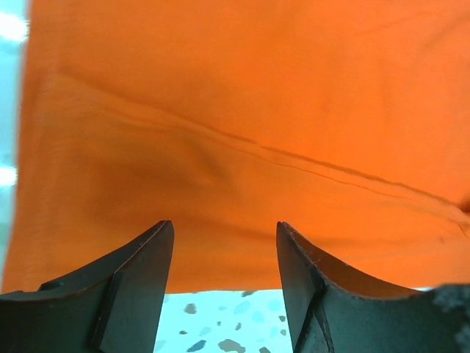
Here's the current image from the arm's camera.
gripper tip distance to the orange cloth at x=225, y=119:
0.069 meters
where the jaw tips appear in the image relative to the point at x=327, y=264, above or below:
above
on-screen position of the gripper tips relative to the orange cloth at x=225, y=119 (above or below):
below
